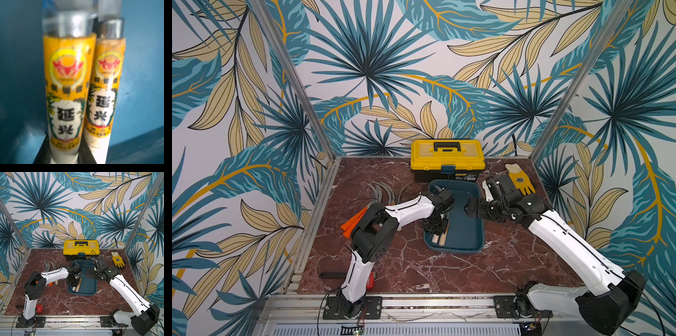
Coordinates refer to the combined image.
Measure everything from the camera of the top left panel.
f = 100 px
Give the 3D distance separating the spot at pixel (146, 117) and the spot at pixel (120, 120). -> About 3.4 centimeters.
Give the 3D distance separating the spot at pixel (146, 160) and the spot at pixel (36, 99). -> About 15.5 centimeters.
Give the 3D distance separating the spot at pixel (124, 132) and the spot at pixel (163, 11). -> About 11.2 centimeters.
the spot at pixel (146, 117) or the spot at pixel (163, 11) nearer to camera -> The spot at pixel (163, 11).
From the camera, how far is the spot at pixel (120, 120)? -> About 11.8 centimeters.
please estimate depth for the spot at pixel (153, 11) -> About 7.9 centimeters.
